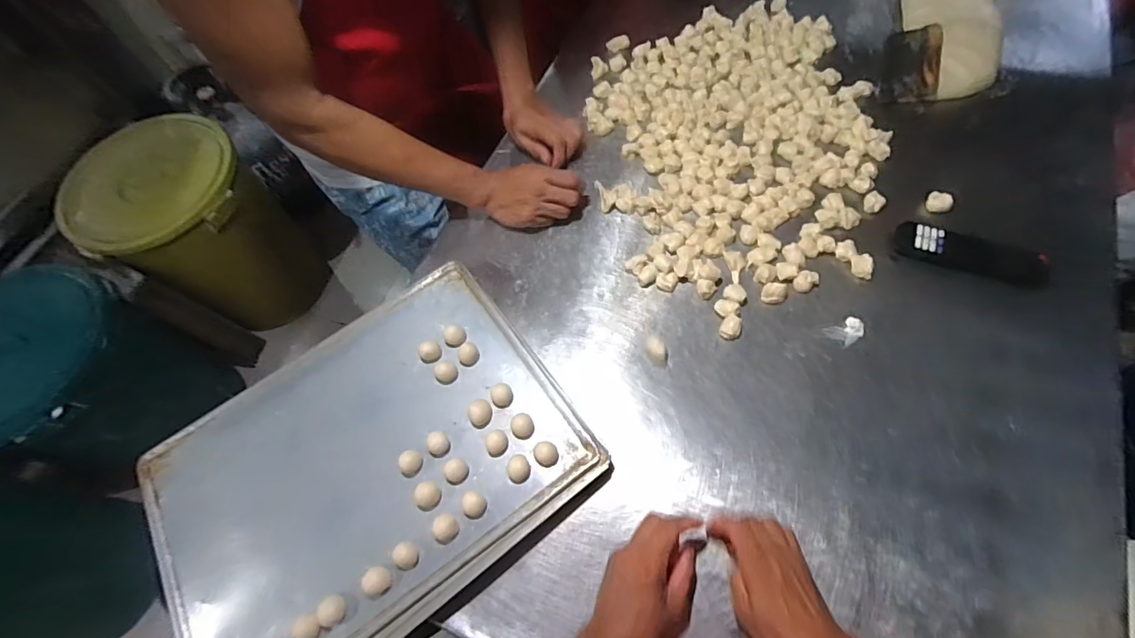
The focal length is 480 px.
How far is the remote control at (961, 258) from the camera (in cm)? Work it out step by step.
Opposite edges: (893, 235), (1048, 274)
Actual size across the line of sight ≈ 20.7 cm
Apparent size = √((1048 − 893)² + (274 − 235)²) = 160 px
Distance = focal length × actual size / apparent size = 480 × 20.7 / 160 = 62.1 cm
